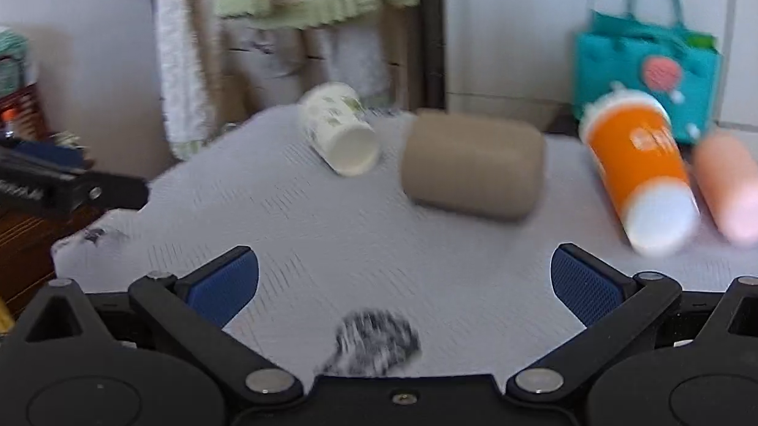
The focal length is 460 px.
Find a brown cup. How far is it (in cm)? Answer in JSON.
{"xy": [474, 165], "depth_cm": 32.8}
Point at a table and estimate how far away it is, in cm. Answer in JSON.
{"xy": [458, 271], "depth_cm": 30.0}
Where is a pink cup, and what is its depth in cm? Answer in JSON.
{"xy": [734, 188], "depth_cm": 28.4}
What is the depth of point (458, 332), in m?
0.252
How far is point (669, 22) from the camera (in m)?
0.864
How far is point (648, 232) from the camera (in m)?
0.293
